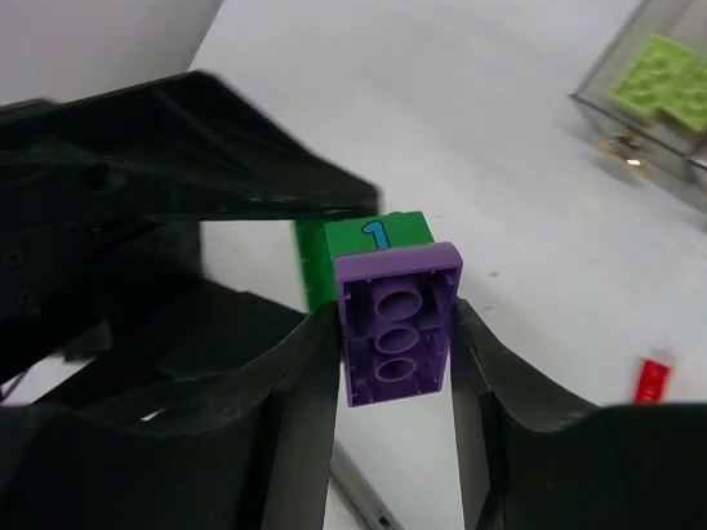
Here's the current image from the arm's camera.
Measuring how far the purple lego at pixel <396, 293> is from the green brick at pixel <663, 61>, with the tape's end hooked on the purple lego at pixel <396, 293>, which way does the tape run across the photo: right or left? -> right
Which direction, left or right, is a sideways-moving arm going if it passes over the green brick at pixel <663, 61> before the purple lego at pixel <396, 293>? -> left
